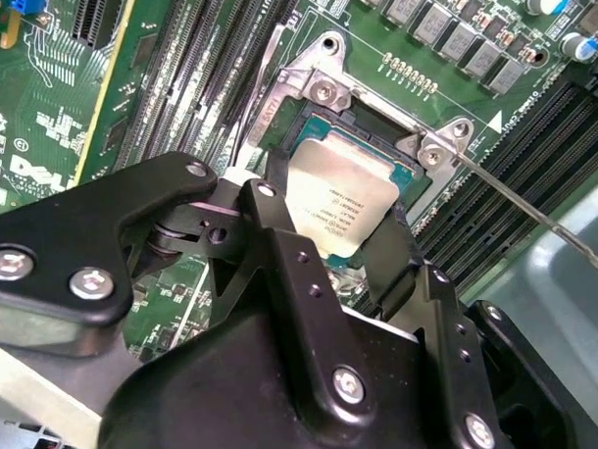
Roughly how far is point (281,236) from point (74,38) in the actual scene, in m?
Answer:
Roughly 0.092 meters.
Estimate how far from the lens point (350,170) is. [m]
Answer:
Roughly 0.139 meters.
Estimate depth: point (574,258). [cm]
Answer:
Roughly 15.2 centimeters.
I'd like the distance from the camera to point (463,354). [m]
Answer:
Roughly 0.086 meters.
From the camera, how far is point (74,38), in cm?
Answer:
Roughly 11.6 centimeters.
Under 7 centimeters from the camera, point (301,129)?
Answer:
Nope.
